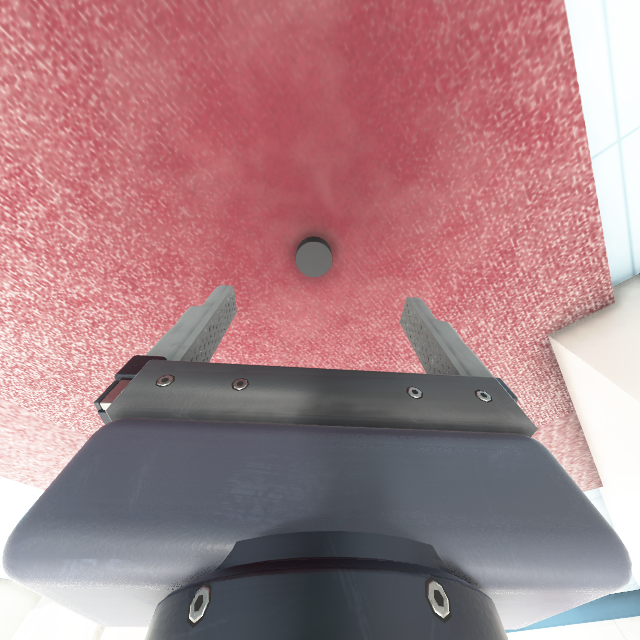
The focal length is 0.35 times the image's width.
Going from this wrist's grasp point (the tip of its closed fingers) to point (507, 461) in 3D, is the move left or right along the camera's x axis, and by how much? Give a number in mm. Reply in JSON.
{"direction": "right", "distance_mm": 42}

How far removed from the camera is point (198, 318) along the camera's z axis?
4.69 inches

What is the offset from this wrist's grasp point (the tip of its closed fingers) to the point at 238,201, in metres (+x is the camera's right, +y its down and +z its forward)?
(-0.080, -0.105, 0.076)

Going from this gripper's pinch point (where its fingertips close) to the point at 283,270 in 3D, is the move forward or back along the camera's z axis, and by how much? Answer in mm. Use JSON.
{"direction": "forward", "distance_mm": 115}

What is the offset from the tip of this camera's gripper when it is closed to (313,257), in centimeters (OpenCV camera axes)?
(-0.7, -5.3, 8.7)

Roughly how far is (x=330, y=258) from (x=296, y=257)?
1.36 inches

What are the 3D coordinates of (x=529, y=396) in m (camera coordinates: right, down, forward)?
(0.342, 0.125, 0.402)

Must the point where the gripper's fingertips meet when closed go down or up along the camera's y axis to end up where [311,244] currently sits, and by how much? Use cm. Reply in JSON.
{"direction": "up", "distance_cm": 6.4}

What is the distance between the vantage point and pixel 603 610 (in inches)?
49.64

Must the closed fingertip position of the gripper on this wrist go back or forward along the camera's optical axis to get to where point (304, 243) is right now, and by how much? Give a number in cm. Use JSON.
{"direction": "forward", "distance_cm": 8.1}

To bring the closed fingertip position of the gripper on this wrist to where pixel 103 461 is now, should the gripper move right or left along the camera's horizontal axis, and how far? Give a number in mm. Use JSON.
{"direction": "left", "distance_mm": 44}

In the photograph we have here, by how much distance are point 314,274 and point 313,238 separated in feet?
0.119

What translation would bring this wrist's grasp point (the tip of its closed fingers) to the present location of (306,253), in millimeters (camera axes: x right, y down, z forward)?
(-14, -57, 85)

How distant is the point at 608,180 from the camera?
25.8cm

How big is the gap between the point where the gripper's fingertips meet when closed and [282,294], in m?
0.140

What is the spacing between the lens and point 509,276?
0.945 ft

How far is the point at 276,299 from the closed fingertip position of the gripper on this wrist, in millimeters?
145

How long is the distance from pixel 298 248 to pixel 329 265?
3.6 cm

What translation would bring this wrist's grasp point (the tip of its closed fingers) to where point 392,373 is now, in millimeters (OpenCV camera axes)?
(23, 27, -85)

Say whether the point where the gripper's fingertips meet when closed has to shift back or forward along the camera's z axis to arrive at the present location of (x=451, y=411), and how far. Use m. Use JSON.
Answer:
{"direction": "back", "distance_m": 0.096}
